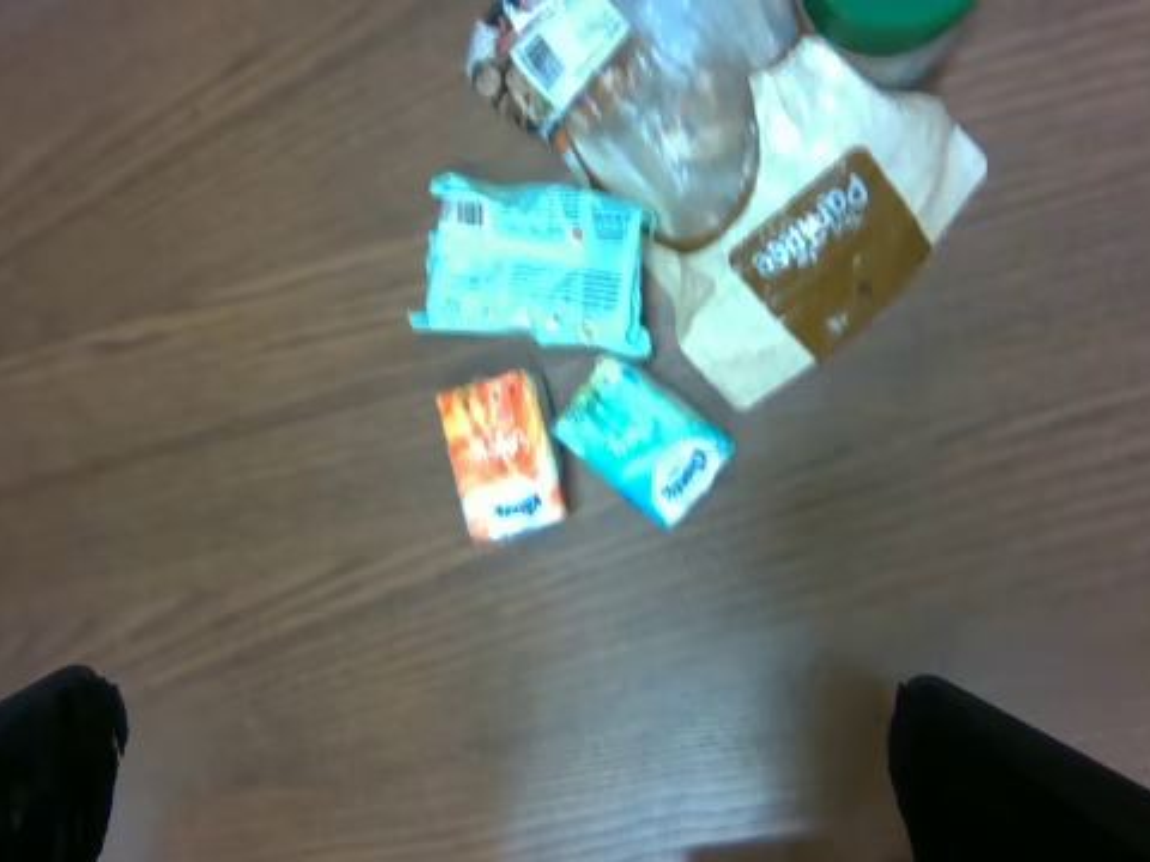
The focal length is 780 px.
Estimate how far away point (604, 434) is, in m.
0.361
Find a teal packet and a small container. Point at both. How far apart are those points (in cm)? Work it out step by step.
Teal packet: at (535, 262), depth: about 37.1 cm
Small container: at (892, 37), depth: about 28.0 cm
Gap across the image: about 14.3 cm
Depth gap = 37.1 - 28.0 = 9.1 cm
Distance = sqrt(gap across the image^2 + depth gap^2) = sqrt(14.3^2 + 9.1^2) = 16.9 cm
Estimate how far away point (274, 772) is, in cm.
44.7
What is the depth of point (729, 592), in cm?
38.1
